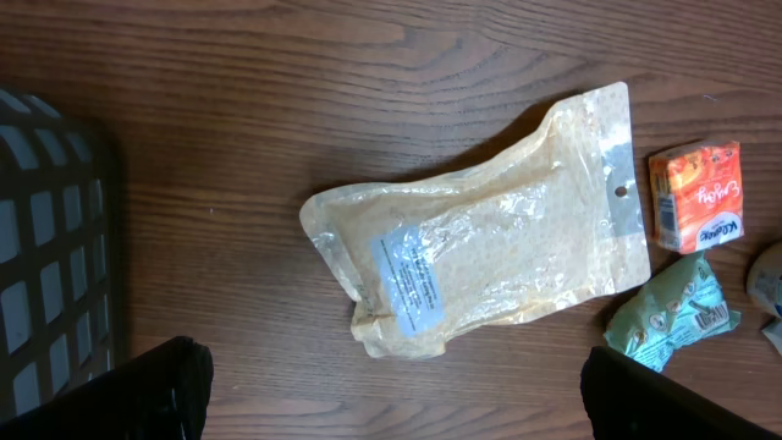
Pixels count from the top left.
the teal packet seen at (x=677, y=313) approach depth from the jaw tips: 16.4 cm
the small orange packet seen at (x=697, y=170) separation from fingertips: 29.0 cm
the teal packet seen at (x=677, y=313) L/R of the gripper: right
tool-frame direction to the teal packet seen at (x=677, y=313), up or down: down
